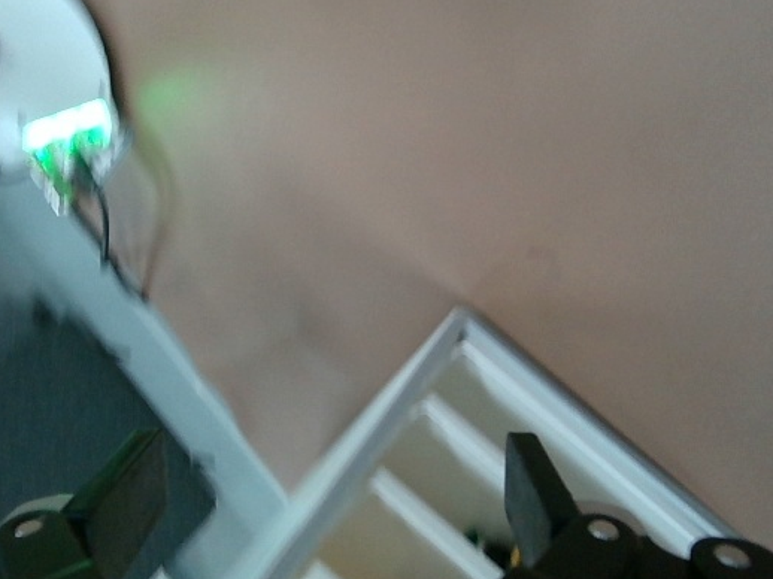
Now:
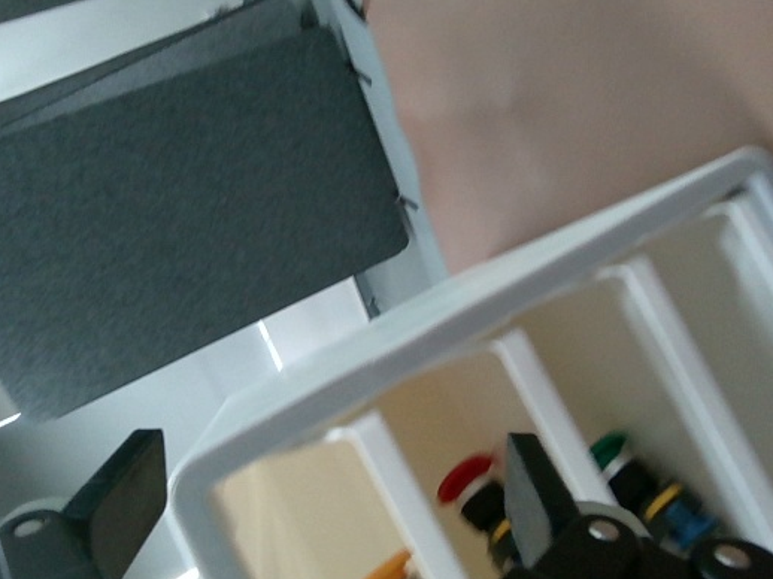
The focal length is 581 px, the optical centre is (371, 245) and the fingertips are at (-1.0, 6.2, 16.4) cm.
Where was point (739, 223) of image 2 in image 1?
[472, 353]
